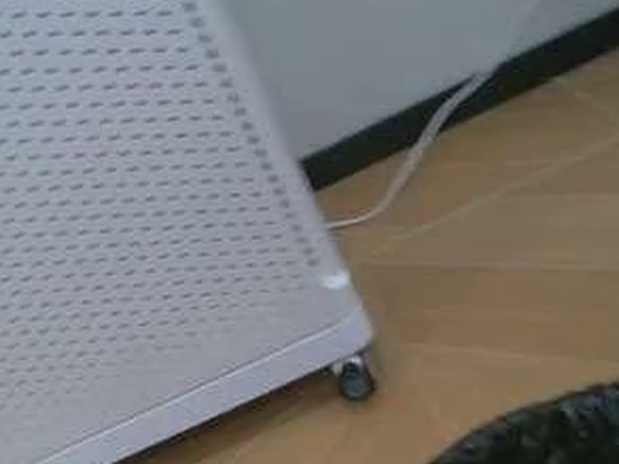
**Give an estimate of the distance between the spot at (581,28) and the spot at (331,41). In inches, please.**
14.9 inches

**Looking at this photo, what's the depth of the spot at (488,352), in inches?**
34.5 inches

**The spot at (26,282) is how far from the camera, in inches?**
29.7 inches

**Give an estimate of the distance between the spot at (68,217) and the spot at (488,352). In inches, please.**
17.6 inches

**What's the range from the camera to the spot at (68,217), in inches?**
29.0 inches

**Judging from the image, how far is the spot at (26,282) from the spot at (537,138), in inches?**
29.2 inches

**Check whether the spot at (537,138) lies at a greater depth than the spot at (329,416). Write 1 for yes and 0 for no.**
1

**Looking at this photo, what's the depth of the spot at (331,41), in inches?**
48.3 inches

